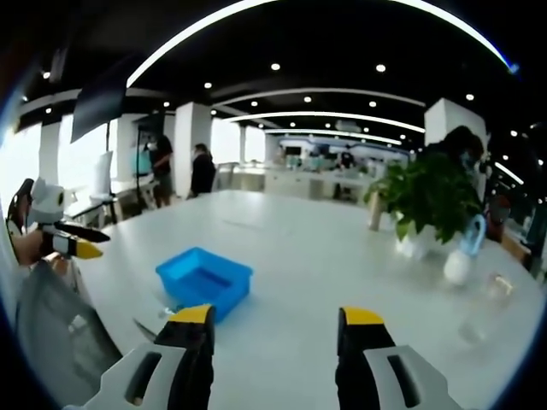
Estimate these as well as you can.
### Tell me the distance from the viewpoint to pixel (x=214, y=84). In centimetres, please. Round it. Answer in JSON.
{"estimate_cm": 269}

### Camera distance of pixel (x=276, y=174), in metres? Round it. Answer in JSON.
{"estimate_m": 2.89}

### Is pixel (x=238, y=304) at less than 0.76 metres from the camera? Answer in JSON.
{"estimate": true}

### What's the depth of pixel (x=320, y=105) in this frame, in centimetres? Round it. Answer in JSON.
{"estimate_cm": 377}

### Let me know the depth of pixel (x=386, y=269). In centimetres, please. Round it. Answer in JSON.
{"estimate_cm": 42}

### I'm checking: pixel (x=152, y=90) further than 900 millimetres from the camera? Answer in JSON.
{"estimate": true}

